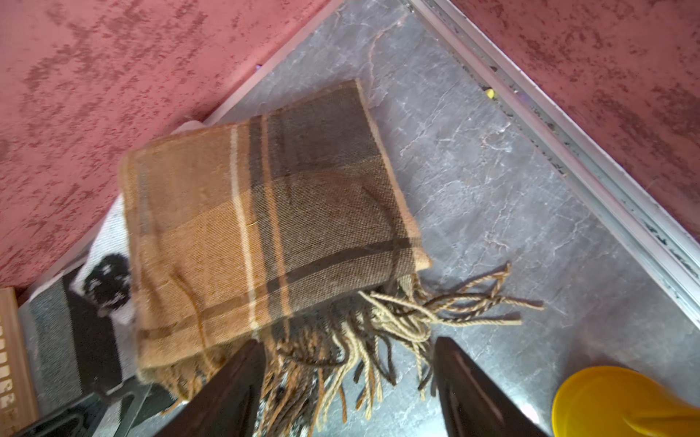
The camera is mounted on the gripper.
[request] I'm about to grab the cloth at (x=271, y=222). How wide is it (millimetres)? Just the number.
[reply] 265
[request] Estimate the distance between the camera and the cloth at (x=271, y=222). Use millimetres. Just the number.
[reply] 221
